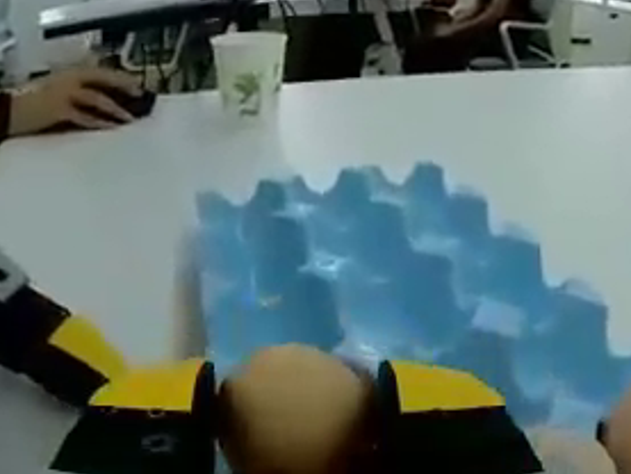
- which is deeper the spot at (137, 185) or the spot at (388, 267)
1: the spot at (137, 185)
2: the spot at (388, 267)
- 1
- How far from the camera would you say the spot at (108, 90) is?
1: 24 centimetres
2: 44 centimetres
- 2
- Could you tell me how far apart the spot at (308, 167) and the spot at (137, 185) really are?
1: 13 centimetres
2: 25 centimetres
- 1
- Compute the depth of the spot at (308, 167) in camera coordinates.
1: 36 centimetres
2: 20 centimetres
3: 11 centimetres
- 1
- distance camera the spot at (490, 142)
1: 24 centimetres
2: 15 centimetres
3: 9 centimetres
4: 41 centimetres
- 4
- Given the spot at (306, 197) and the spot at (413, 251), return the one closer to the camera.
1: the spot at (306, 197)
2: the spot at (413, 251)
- 2
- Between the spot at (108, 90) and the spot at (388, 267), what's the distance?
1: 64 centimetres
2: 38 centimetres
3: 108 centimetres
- 2
